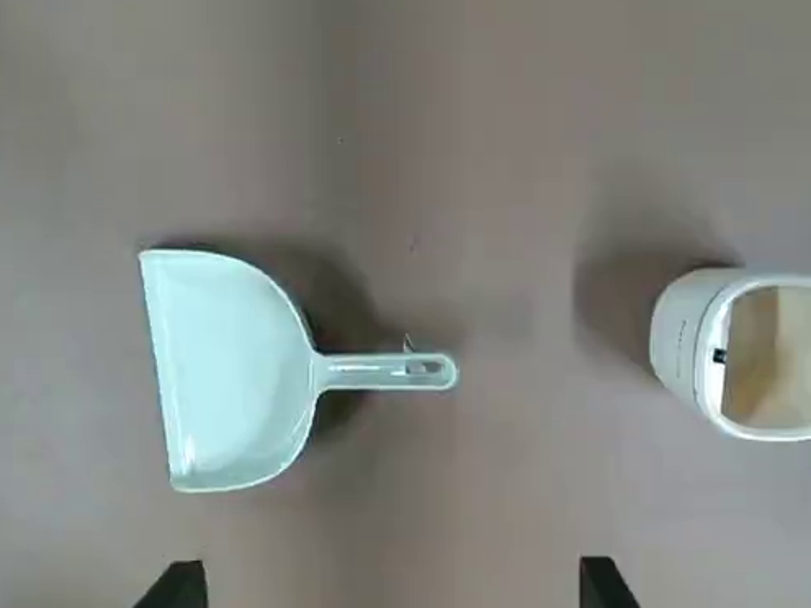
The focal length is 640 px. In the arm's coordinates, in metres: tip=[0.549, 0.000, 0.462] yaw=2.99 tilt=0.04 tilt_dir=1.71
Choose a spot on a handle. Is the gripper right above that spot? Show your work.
Handle: at (407, 370)
Going straight down, the gripper lands at: (421, 327)
Error right in the image ≈ -0.012 m
Error up in the image ≈ -0.030 m
Image right, in the arm's axes = (cos(yaw), sin(yaw)) = (cos(2.99), sin(2.99)) = (-0.989, 0.151)
Image up, in the arm's axes = (-sin(yaw), cos(yaw)) = (-0.151, -0.989)
Move = error right × image right + error up × image up = -0.012 × (-0.989, 0.151) + (-0.030) × (-0.151, -0.989) = (0.016, 0.028) m
Target = tip + move = (0.549, 0.000) + (0.016, 0.028) = (0.565, 0.028) m
Distance to move = √(0.016² + 0.028²) = 0.032 m
Lined up (within 0.02 m)? 0.032 ≥ 0.02, so no
